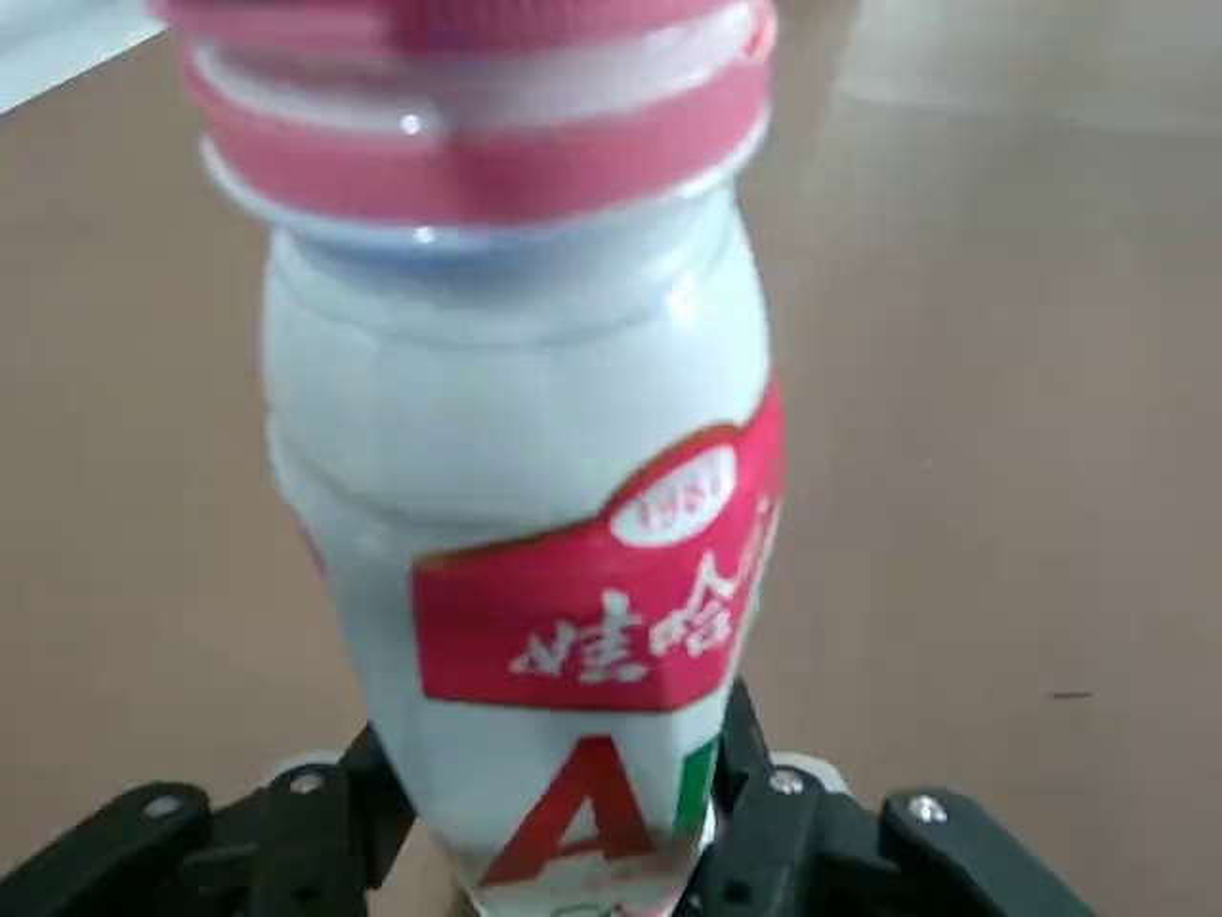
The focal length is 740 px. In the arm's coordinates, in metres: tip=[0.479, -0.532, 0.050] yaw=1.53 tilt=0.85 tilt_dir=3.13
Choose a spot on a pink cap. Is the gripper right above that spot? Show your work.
Pink cap: pixel (468, 98)
Going straight down, the gripper lands at: (591, 789)
Gap right in the image ≈ 0.006 m (as if seen from straight overhead; perspective puts the point's pixel left of the landing spot)
Gap up in the image ≈ -0.018 m (as if seen from straight overhead; perspective puts the point's pixel above the landing spot)
Image right, in the arm's axes = (cos(yaw), sin(yaw)) = (cos(1.53), sin(1.53)) = (0.041, 0.999)
Image up, in the arm's axes = (-sin(yaw), cos(yaw)) = (-0.999, 0.041)
Move = gap right × image right + gap up × image up = 0.006 × (0.041, 0.999) + (-0.018) × (-0.999, 0.041) = (0.018, 0.005) m
Target = tip + move = (0.479, -0.532) + (0.018, 0.005) = (0.497, -0.527) m
Length of the move = √(0.018² + 0.005²) = 0.019 m
Lined up (within 0.02 m)? 0.019 < 0.02, so yes
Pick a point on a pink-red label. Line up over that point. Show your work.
Pink-red label: pixel (611, 612)
Going straight down, the gripper lands at: (591, 789)
Gap right in the image ≈ 0.012 m
Gap up in the image ≈ -0.032 m (as if seen from straight overhead; perspective puts the point's pixel above the landing spot)
Image right, in the arm's axes = (cos(yaw), sin(yaw)) = (cos(1.53), sin(1.53)) = (0.041, 0.999)
Image up, in the arm's axes = (-sin(yaw), cos(yaw)) = (-0.999, 0.041)
Move = gap right × image right + gap up × image up = 0.012 × (0.041, 0.999) + (-0.032) × (-0.999, 0.041) = (0.032, 0.011) m
Target = tip + move = (0.479, -0.532) + (0.032, 0.011) = (0.511, -0.521) m
Length of the move = √(0.032² + 0.011²) = 0.034 m
Lined up to begin with (within 0.02 m)? 0.034 ≥ 0.02, so no
